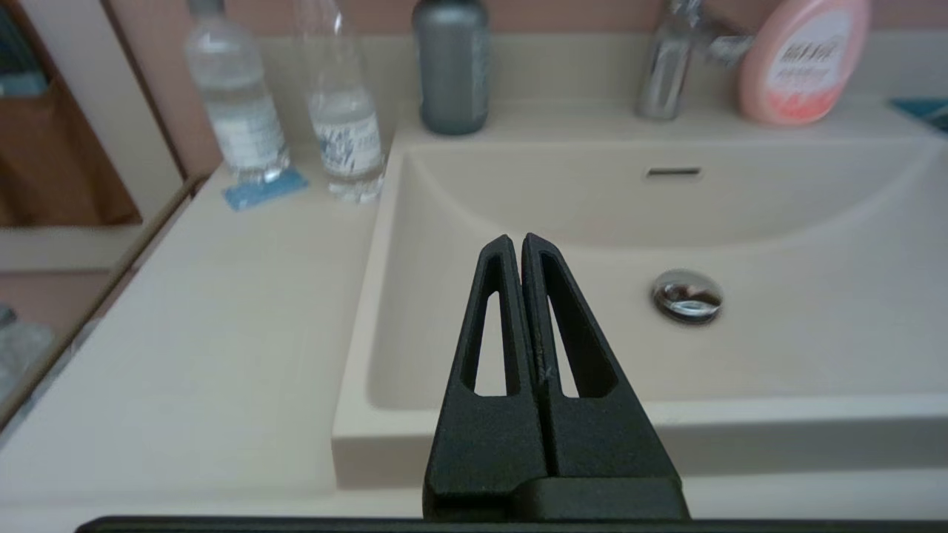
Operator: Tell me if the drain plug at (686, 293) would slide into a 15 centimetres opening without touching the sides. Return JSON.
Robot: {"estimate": true}
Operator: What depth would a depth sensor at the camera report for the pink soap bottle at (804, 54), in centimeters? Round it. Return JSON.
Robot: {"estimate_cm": 47}
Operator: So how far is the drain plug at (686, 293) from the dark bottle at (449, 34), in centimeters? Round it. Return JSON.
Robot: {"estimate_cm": 34}
